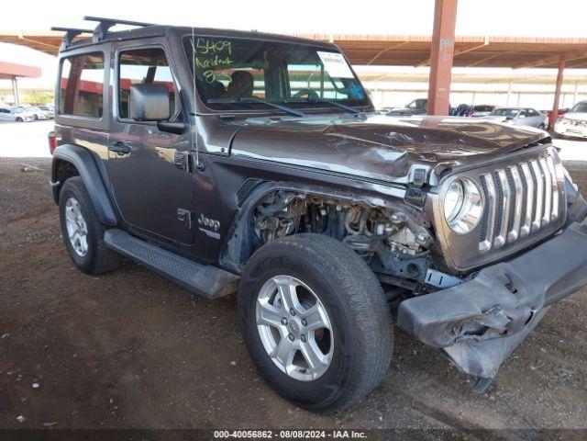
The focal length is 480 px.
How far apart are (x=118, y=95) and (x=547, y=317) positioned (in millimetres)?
3662

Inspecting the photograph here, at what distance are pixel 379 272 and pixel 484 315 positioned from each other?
0.68 m

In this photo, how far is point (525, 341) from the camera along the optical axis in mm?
3221

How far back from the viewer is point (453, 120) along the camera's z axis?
3076 millimetres

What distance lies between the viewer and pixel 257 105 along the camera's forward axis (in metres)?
3.35

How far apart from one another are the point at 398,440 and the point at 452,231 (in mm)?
1074

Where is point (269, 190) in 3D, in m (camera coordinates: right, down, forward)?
(-0.13, -0.16, 2.61)

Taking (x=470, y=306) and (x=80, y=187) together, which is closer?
(x=470, y=306)

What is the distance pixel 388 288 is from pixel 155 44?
7.37 feet

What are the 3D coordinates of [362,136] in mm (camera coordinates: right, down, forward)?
(348, -422, 2395)

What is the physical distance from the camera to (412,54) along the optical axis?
22.5 metres

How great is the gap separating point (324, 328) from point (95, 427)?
129 cm

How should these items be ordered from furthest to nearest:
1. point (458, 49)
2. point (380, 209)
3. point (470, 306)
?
point (458, 49) > point (380, 209) > point (470, 306)

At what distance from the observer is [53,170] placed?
468 cm

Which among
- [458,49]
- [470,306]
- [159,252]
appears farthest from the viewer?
[458,49]

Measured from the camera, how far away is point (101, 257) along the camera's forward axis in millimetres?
4234

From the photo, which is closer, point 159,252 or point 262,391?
point 262,391

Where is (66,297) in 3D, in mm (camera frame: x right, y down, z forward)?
(-1926, 650, 4043)

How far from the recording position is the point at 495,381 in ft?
9.25

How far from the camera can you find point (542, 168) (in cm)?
272

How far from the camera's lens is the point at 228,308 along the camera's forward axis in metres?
3.81

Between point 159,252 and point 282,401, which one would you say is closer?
point 282,401

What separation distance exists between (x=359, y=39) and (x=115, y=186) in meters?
16.0
